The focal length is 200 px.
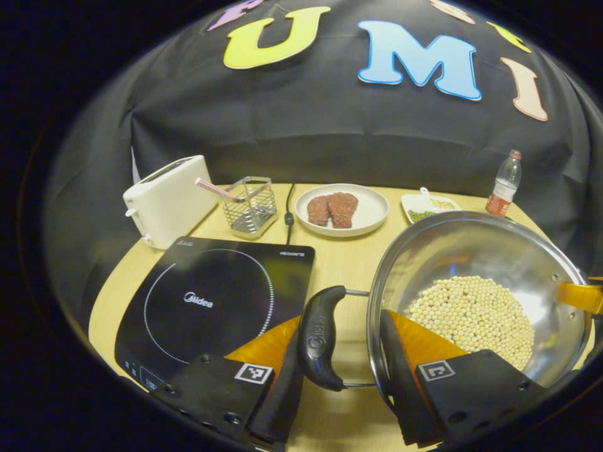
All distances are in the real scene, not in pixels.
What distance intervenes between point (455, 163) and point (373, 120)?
0.866 feet

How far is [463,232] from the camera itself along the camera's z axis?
7.02 inches

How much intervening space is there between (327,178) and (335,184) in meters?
0.07

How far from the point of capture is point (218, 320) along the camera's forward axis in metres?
0.19

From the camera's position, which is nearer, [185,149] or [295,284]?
[295,284]

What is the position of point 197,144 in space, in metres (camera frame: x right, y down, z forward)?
(-0.338, -0.283, 0.520)

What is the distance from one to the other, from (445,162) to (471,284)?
41.2cm

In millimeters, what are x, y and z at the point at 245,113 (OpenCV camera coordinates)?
(-165, -332, 440)

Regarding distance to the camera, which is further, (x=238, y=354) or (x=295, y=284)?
(x=295, y=284)

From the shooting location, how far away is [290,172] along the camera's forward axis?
1.781 ft

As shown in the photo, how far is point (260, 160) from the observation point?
532 millimetres

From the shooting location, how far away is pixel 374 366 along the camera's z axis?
3.02 inches

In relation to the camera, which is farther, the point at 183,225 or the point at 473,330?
the point at 183,225

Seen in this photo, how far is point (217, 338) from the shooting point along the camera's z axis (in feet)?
0.56

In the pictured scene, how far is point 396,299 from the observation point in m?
0.17

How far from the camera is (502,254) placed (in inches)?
6.29

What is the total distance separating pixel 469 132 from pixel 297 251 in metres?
0.54
